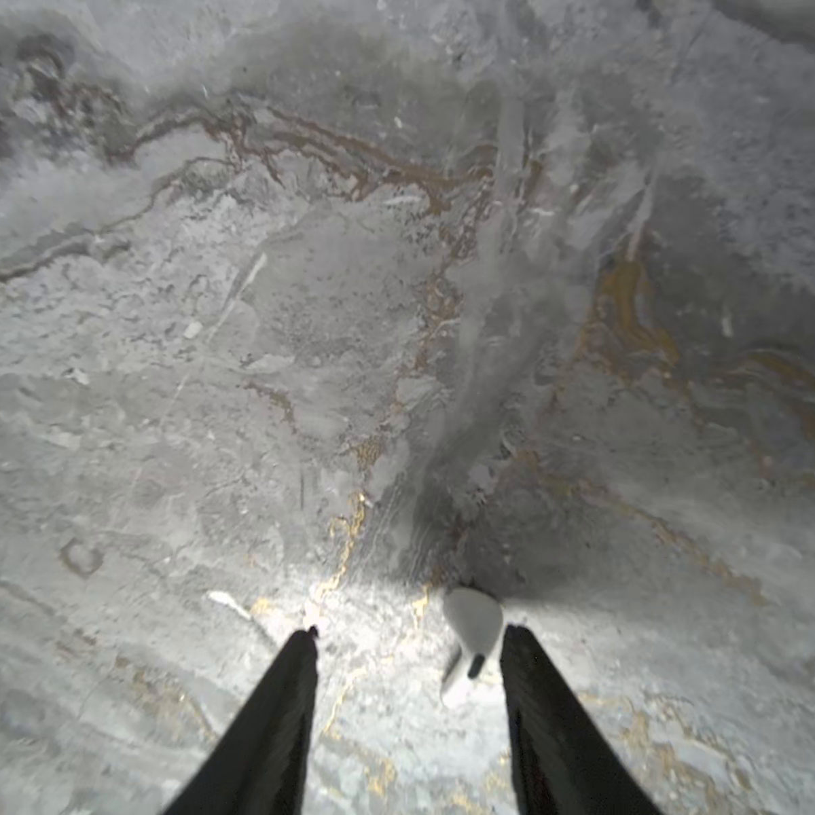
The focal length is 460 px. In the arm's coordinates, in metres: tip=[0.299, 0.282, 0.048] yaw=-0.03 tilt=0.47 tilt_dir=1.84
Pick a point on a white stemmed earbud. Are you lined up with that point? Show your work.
White stemmed earbud: at (472, 619)
Going straight down, the gripper lands at: (424, 579)
Offset right in the picture ≈ 0.013 m
Offset up in the picture ≈ -0.008 m
Picture right, in the arm's axes = (cos(yaw), sin(yaw)) = (cos(-0.03), sin(-0.03)) = (1.000, -0.030)
Picture up, in the arm's axes = (-sin(yaw), cos(yaw)) = (0.030, 1.000)
Move = offset right × picture right + offset up × picture up = 0.013 × (1.000, -0.030) + (-0.008) × (0.030, 1.000) = (0.013, -0.008) m
Goal = tip + move = (0.299, 0.282) + (0.013, -0.008) = (0.312, 0.274) m
Length of the move = √(0.013² + (-0.008)²) = 0.015 m
Lined up (within 0.02 m)? 0.015 < 0.02, so yes
